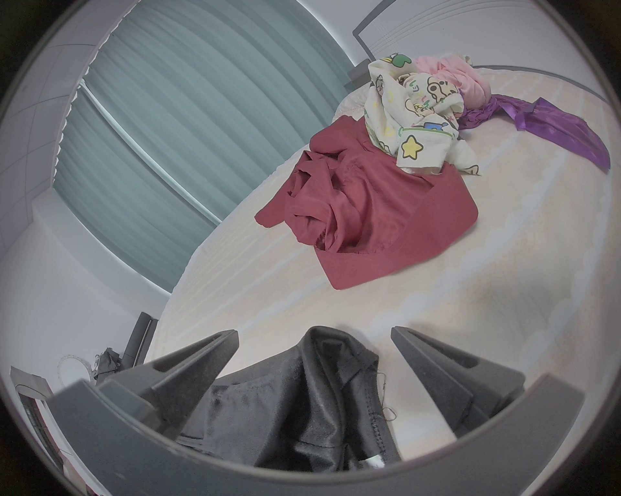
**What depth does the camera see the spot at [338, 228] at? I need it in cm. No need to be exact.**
Approx. 15 cm.

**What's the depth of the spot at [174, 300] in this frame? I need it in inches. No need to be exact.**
Approx. 30 in.

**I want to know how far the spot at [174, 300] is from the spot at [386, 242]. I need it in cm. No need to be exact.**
Approx. 107 cm.

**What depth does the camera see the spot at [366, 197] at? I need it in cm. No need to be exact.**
Approx. 18 cm.

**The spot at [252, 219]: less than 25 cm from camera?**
No.

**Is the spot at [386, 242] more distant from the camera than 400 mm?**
No.

